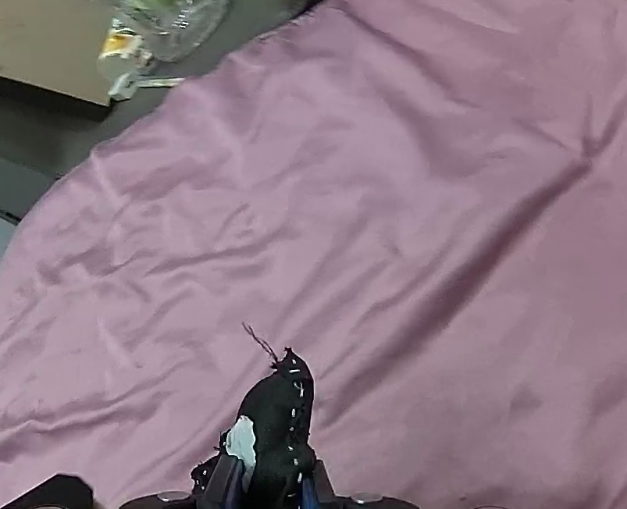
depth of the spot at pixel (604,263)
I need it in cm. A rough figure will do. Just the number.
22
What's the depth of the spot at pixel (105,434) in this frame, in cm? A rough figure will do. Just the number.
38
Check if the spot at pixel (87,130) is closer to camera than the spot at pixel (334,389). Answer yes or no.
No.
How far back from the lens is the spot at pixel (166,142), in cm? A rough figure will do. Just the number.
48
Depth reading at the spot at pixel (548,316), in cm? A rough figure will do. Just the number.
22
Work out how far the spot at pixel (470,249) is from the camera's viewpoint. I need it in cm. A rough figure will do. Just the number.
25
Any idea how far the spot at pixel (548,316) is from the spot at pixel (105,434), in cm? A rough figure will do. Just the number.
31
